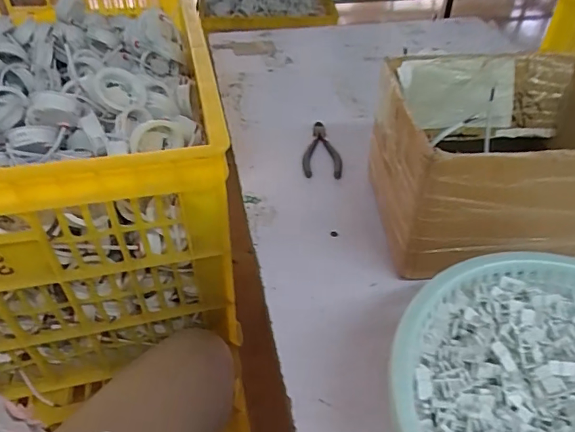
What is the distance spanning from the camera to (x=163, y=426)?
0.62 metres

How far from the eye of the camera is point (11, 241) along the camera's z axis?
1.826 ft

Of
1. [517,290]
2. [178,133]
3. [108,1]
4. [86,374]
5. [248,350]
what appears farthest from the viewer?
[108,1]

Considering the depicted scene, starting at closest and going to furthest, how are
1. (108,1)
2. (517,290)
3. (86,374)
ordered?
(517,290) < (86,374) < (108,1)

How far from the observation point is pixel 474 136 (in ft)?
1.71

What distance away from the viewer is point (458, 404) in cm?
30.7

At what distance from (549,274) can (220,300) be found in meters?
0.49

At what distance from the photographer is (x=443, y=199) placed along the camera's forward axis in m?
0.38

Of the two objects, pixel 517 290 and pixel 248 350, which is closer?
pixel 517 290

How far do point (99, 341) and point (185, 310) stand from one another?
14.9cm

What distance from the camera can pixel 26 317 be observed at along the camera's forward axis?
2.194ft

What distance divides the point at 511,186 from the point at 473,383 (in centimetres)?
16.5

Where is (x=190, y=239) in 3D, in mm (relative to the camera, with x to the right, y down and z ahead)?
(-130, 32, 625)

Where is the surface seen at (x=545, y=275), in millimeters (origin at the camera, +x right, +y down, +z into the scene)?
(211, 48, 363)

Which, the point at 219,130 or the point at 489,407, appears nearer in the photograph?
the point at 489,407

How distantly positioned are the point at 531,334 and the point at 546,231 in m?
0.13

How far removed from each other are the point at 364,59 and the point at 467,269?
2.053ft

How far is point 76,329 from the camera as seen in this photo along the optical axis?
699 millimetres

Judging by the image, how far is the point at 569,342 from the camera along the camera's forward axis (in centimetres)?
32.3

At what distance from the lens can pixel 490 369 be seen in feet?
1.04

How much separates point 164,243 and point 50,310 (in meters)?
0.20

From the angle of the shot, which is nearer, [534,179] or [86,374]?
[534,179]

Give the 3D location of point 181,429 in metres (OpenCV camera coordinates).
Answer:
(-0.142, 0.286, 0.623)
